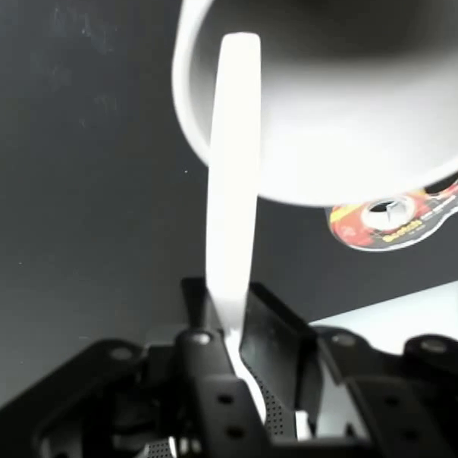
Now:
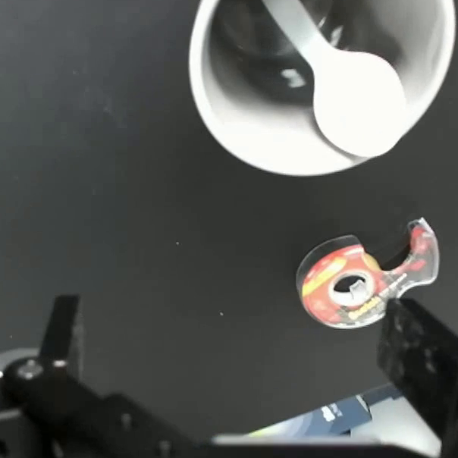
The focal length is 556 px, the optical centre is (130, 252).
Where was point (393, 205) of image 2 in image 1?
hidden
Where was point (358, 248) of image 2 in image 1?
hidden
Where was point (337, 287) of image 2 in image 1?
[372, 210]
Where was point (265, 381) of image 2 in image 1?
[290, 292]
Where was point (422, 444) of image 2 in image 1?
out of view
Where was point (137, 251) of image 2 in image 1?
[141, 180]
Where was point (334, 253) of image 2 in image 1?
hidden
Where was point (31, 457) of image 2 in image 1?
on the gripper
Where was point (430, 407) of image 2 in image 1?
on the gripper
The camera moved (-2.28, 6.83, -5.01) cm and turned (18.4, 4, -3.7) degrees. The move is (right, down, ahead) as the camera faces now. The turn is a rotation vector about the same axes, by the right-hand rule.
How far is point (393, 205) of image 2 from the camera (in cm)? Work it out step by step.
Match in image 1: hidden, so can't triangulate
Depth by eye: about 35.8 cm
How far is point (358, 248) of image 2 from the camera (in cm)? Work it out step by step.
Match in image 1: hidden, so can't triangulate
Depth by eye: about 36.1 cm
